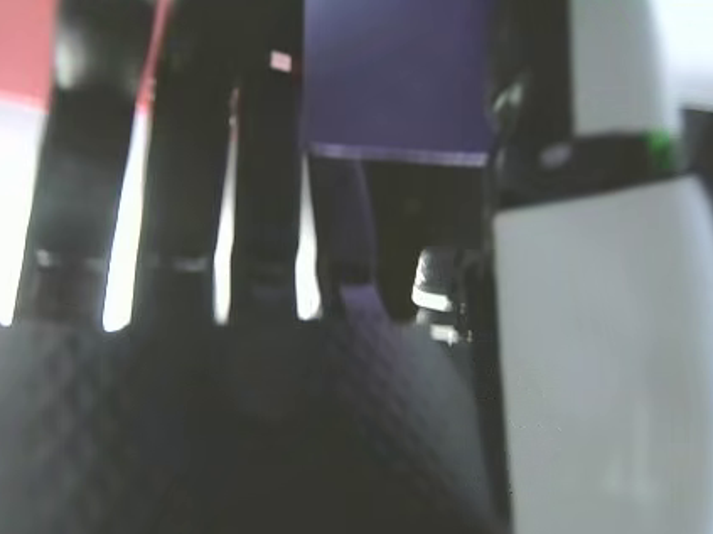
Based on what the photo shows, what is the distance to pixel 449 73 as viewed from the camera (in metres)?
0.118

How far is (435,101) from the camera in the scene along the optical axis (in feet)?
0.391

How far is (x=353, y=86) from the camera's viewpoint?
12.1cm

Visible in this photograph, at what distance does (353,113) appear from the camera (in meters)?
0.121

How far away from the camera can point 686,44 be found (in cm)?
26.0

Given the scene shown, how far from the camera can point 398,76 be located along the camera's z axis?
120 millimetres

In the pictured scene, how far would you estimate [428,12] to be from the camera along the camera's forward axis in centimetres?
11.8

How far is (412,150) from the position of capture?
12.1cm
